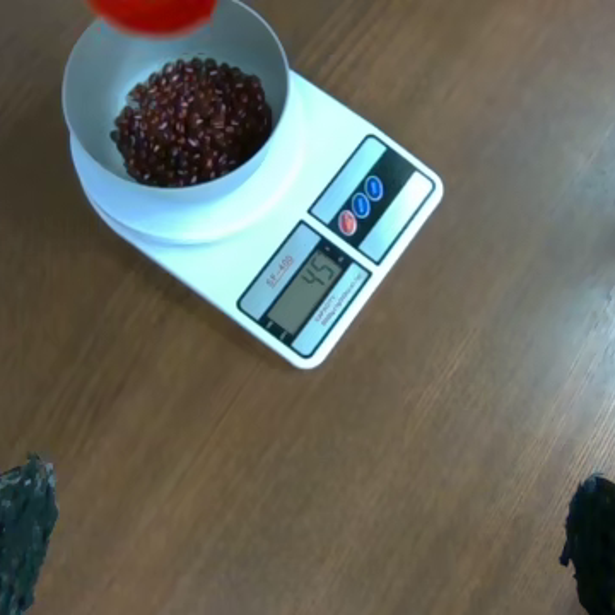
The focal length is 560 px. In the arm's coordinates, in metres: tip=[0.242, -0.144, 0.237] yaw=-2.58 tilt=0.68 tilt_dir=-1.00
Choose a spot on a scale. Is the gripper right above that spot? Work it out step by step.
Scale: pixel (306, 171)
Spot straight below the gripper: (321, 453)
Gap right in the image ≈ -0.010 m
Gap up in the image ≈ 0.173 m
Image right, in the arm's axes = (cos(yaw), sin(yaw)) = (cos(-2.58), sin(-2.58)) = (-0.846, -0.533)
Image up, in the arm's axes = (-sin(yaw), cos(yaw)) = (0.533, -0.846)
Move = gap right × image right + gap up × image up = -0.010 × (-0.846, -0.533) + 0.173 × (0.533, -0.846) = (0.101, -0.141) m
Goal = tip + move = (0.242, -0.144) + (0.101, -0.141) = (0.343, -0.285) m
Length of the move = √(0.101² + (-0.141)²) = 0.173 m
Lined up (within 0.02 m)? 0.173 ≥ 0.02, so no
